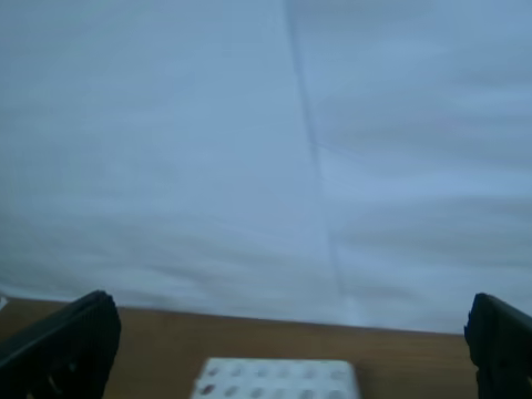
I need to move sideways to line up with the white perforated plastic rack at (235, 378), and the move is 6.9 centimetres left.
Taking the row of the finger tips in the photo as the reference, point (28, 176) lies above it.
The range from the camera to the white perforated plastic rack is 41.3 centimetres.
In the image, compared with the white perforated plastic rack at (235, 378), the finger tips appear higher.
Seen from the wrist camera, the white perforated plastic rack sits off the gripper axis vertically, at 29.9 centimetres down.
